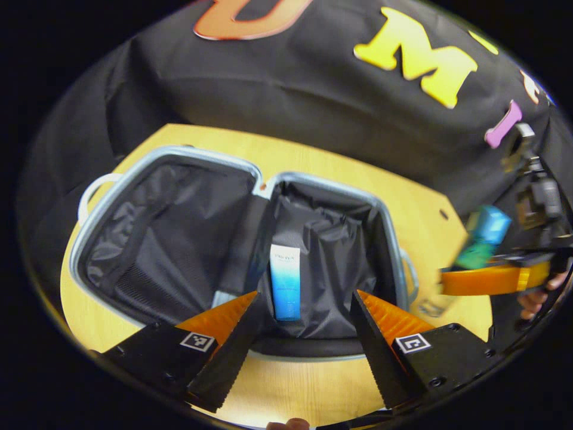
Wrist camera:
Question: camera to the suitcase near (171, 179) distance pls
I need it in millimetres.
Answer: 295 millimetres

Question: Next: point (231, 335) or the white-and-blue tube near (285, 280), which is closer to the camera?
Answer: point (231, 335)

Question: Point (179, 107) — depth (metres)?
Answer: 0.414 metres

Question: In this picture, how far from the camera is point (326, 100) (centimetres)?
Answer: 40.9 centimetres

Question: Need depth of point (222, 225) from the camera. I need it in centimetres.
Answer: 26.7 centimetres

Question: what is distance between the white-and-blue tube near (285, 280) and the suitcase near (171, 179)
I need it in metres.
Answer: 0.275 metres

